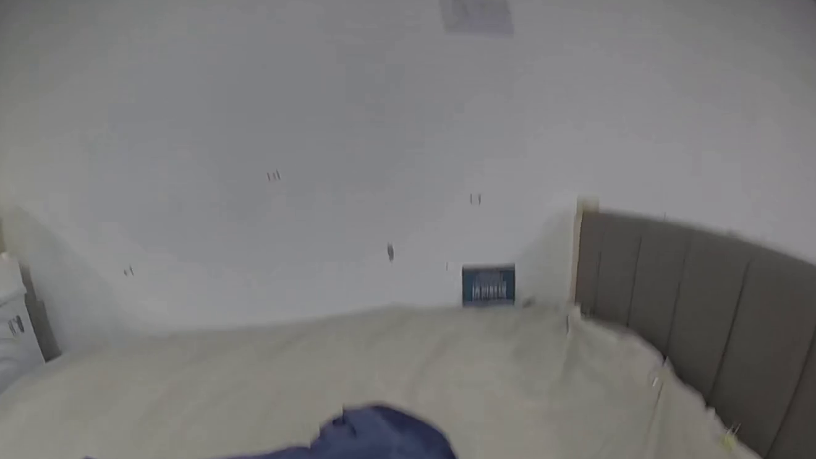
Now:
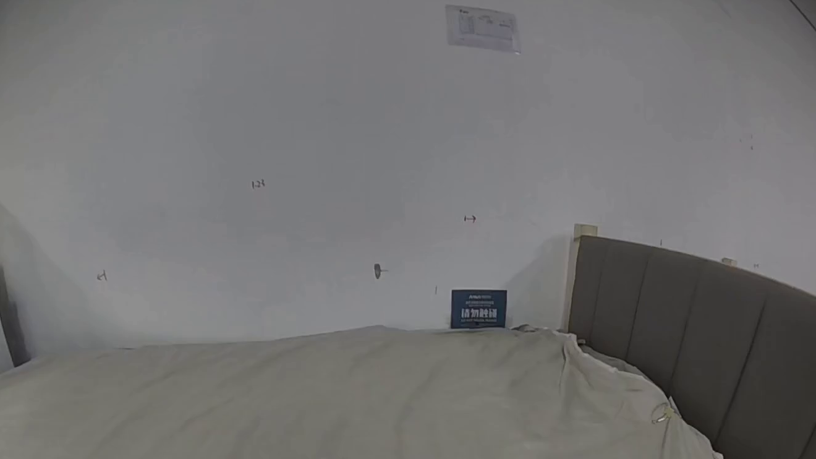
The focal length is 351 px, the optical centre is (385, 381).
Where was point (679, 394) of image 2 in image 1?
[675, 356]
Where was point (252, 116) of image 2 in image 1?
[262, 114]
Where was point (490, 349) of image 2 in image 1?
[498, 321]
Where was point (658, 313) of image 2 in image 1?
[653, 281]
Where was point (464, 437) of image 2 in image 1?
[470, 396]
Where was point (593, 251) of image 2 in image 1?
[594, 224]
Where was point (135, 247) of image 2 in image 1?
[158, 242]
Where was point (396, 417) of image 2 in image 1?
[409, 382]
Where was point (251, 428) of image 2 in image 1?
[279, 397]
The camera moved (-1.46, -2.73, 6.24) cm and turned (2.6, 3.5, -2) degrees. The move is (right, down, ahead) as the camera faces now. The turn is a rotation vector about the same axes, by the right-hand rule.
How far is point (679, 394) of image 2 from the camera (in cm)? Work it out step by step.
In image 1: (675, 356)
Lens distortion: too large to triangulate
Depth by eye ≈ 49.5 cm
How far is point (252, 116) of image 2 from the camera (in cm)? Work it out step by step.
In image 1: (262, 114)
Lens distortion: too large to triangulate
Depth by eye ≈ 77.4 cm
